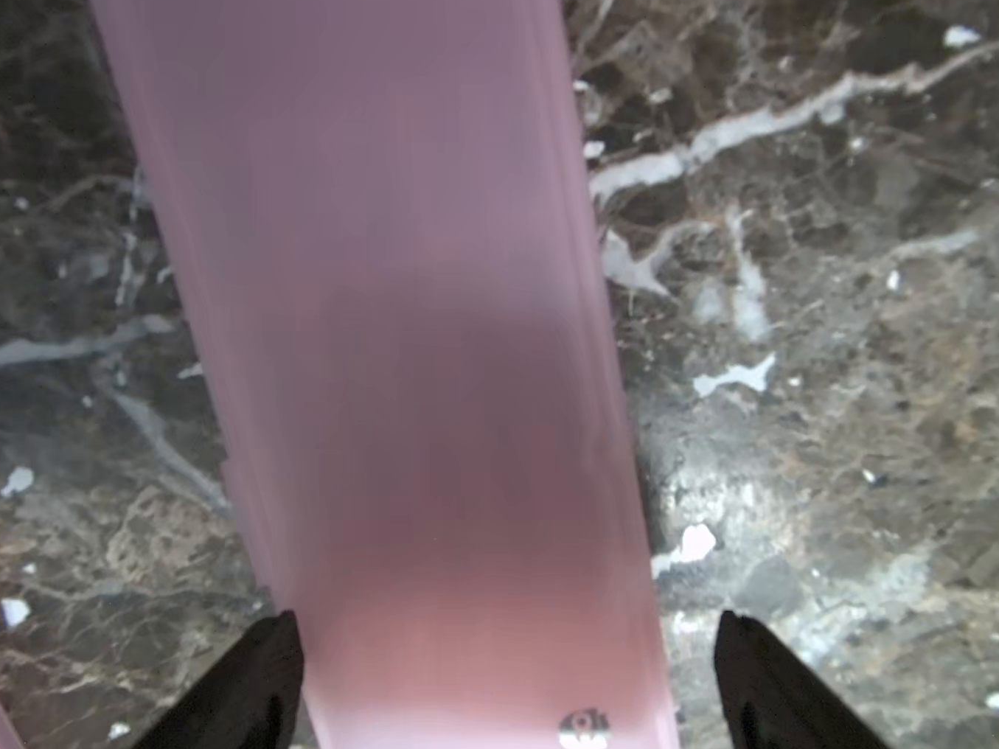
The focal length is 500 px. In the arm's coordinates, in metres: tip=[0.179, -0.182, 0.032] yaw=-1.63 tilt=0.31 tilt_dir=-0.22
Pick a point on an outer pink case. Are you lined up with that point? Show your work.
Outer pink case: pixel (342, 72)
Going straight down, the gripper lands at: (515, 579)
Gap right in the picture ≈ -0.033 m
Gap up in the picture ≈ 0.101 m
Picture right, in the arm's axes = (cos(yaw), sin(yaw)) = (cos(-1.63), sin(-1.63)) = (-0.059, -0.998)
Picture up, in the arm's axes = (-sin(yaw), cos(yaw)) = (0.998, -0.059)
Move = gap right · picture right + gap up · picture up = -0.033 · (-0.059, -0.998) + 0.101 · (0.998, -0.059) = (0.103, 0.027) m
New position = tip + move = (0.179, -0.182) + (0.103, 0.027) = (0.282, -0.155) m
Length of the move = √(0.103² + 0.027²) = 0.106 m
Lined up (within 0.02 m)? 0.106 ≥ 0.02, so no
